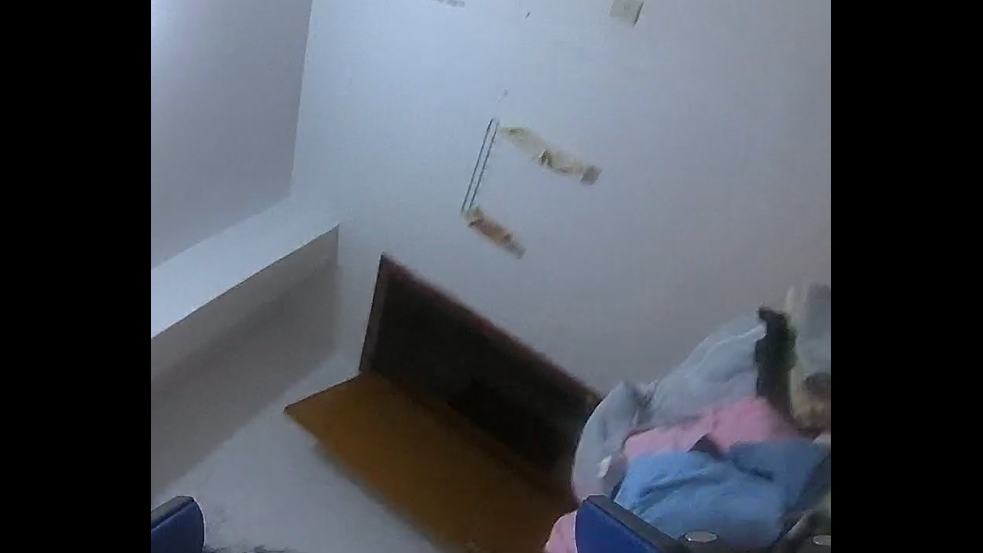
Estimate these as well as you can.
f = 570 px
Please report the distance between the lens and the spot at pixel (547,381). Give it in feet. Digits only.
8.5
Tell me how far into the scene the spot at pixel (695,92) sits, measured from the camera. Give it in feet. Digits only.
5.7
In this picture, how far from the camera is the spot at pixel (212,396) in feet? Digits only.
8.8
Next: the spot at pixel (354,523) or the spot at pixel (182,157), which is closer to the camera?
spot at pixel (182,157)
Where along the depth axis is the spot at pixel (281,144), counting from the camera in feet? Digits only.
8.5
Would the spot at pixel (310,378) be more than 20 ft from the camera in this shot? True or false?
false
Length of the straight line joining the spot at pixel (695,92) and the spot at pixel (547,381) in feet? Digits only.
4.7
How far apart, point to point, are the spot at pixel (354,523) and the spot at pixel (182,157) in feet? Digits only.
6.1
